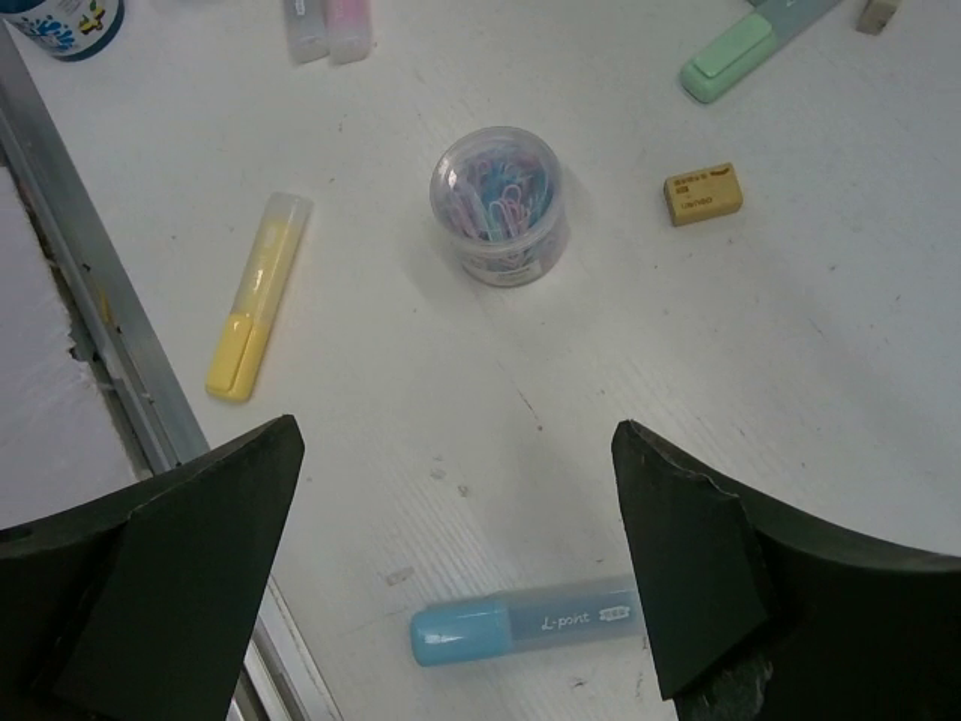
The width of the small yellow-brown block at column 706, row 194 is 3 cm.
The 3D distance between the pink highlighter at column 349, row 36 and the white label at column 65, row 29 comes to 19 cm.
